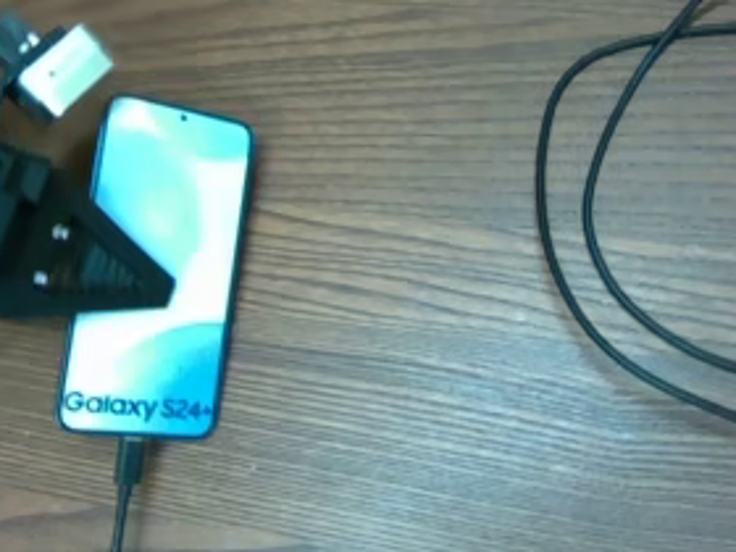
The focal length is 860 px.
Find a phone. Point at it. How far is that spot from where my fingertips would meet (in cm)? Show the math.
Where the fingertips would meet: pixel (355, 551), depth ~ 9.5 cm
Phone: pixel (174, 153), depth ~ 44.2 cm
Forward = object depth - fingertip depth = 44.2 - 9.5 = 34.7 cm
Right of the fingertips ~ -9.4 cm
Down from the fingertips ~ -7.9 cm
Total distance = sqrt(forward**2 + right**2 + down**2) = sqrt(34.7**2 + (-9.4)**2 + (-7.9)**2) = 36.8 cm
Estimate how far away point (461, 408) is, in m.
0.405
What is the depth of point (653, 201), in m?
0.418
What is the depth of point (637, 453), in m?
0.387
